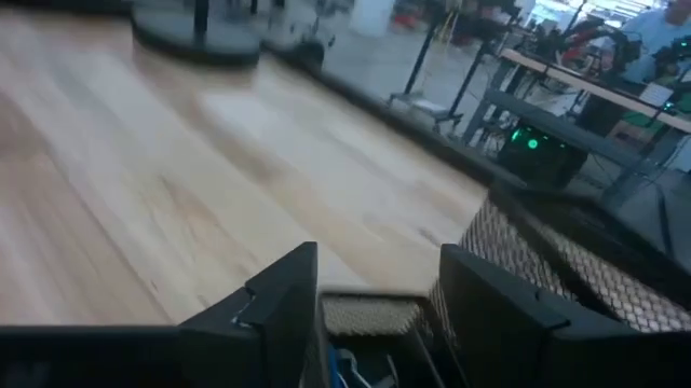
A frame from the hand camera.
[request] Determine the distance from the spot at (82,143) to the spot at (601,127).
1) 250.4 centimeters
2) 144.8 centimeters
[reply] 1
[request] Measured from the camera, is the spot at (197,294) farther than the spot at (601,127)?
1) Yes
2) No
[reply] 2
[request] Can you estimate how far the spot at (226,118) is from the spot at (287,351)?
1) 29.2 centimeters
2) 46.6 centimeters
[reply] 1
